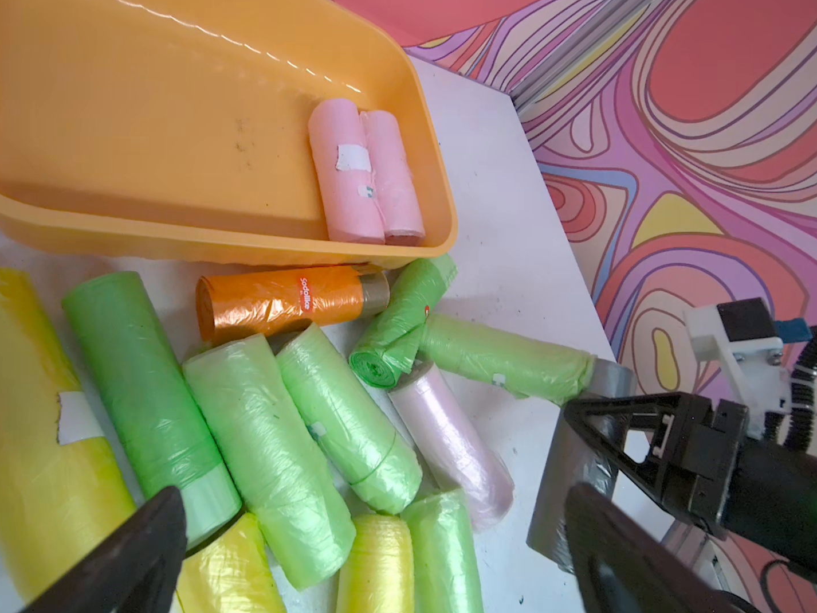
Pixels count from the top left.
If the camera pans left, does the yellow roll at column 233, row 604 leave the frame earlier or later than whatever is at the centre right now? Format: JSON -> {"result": "later"}
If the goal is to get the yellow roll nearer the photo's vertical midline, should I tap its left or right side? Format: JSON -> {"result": "left"}
